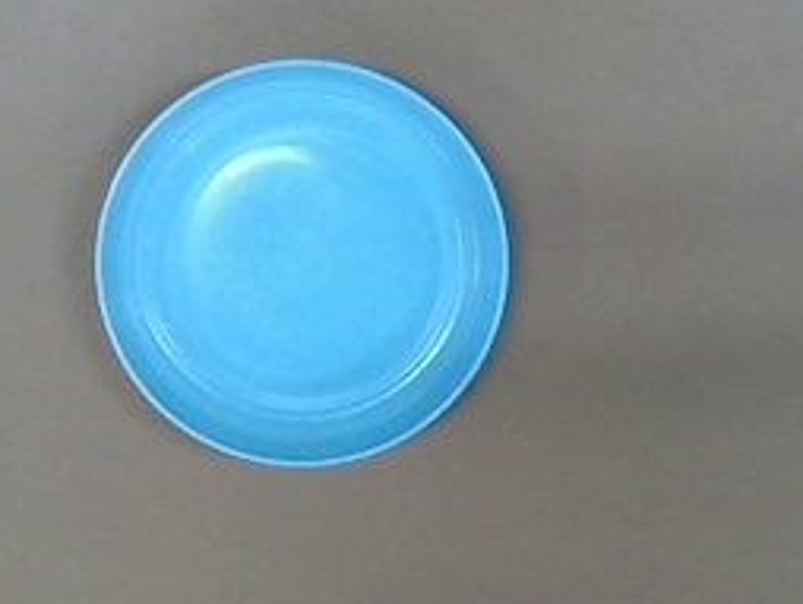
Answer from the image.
<question>To pick up the sky blue plate, how wide is it across? Use inches. Reply in plain English.</question>
<answer>The real width of the sky blue plate is roughly 7.9 inches.</answer>
<question>please estimate depth for the sky blue plate
Use inches. Reply in plain English.</question>
<answer>The distance from the camera to the sky blue plate is 24.2 inches.</answer>
